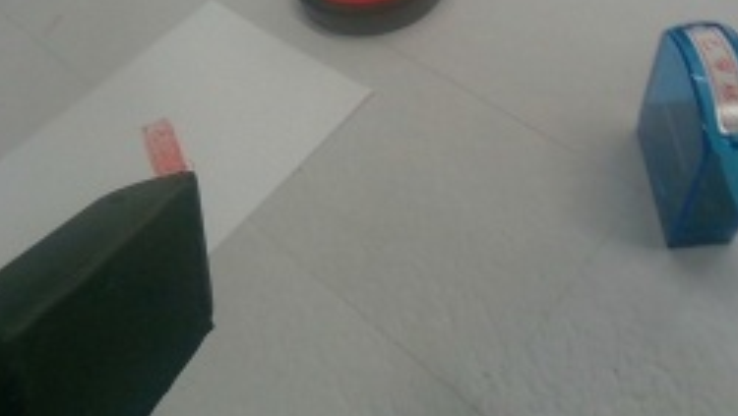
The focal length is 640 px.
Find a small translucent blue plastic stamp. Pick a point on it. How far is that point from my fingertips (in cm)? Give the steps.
Where the fingertips would meet: pixel (516, 193), depth ≈ 11.2 cm
Small translucent blue plastic stamp: pixel (707, 128), depth ≈ 17.0 cm
Ahead = object depth - fingertip depth = 17.0 - 11.2 = 5.8 cm
Right of the fingertips ≈ 5.5 cm
Down from the fingertips ≈ -1.4 cm
Distance = √(ahead² + right² + down²) = √(5.8² + 5.5² + (-1.4)²) = 8.1 cm
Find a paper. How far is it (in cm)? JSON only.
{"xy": [219, 89], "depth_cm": 26.6}
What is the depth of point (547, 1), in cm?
27.8
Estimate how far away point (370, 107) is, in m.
0.253
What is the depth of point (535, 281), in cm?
20.6
